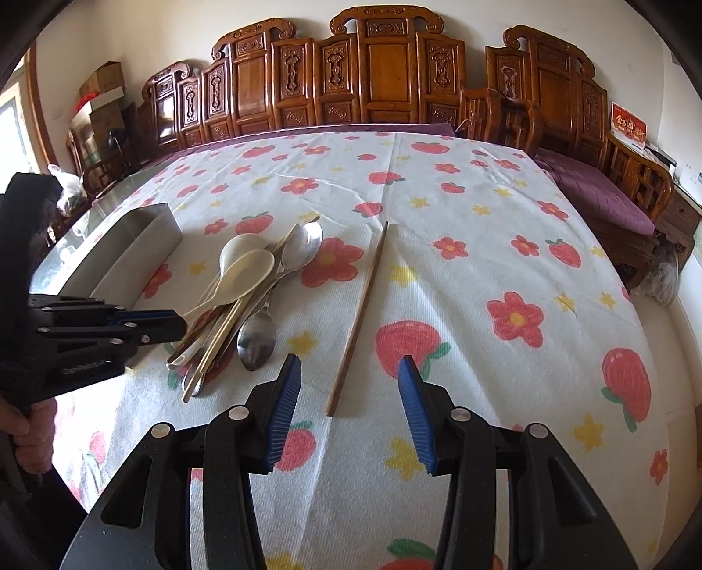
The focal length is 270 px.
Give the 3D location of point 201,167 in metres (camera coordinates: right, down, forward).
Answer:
(-0.358, -0.310, 0.529)

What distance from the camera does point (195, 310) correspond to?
8.40 inches

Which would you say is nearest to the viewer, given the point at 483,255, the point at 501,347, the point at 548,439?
the point at 548,439

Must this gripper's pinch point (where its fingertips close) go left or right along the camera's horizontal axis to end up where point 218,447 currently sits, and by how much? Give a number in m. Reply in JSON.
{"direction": "left", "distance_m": 0.037}

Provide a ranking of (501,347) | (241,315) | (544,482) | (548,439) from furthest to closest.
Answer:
(241,315) > (501,347) > (548,439) > (544,482)

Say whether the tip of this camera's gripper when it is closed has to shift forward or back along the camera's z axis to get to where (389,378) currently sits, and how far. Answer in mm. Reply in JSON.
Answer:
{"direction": "forward", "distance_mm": 42}

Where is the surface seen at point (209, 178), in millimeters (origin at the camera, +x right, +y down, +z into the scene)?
(-287, -240, 462)

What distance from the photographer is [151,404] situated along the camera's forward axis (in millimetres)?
161

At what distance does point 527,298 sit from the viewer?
0.20 m

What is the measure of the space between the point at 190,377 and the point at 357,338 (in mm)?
135

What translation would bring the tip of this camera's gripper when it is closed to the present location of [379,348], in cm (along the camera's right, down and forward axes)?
(2.0, 0.0, 5.8)

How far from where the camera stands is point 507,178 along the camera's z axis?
36.9 centimetres

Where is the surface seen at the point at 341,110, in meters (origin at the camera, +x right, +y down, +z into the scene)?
(-0.038, -0.861, 1.043)

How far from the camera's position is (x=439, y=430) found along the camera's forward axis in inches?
2.84

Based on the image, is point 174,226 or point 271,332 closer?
point 271,332

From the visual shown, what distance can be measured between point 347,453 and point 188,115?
1.85m

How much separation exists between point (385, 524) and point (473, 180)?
16.89 inches

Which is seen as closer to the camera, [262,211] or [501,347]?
[501,347]

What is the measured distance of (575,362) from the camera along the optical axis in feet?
0.51

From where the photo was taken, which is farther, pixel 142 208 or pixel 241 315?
pixel 142 208

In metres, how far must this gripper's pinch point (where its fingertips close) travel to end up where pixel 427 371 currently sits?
0.07

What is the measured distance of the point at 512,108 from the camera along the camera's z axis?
55.8cm

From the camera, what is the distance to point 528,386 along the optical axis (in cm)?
15.3

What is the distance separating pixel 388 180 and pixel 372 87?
38.13 inches

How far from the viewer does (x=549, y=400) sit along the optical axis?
142 millimetres

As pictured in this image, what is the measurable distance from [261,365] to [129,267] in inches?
8.00

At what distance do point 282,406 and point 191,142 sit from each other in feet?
5.90
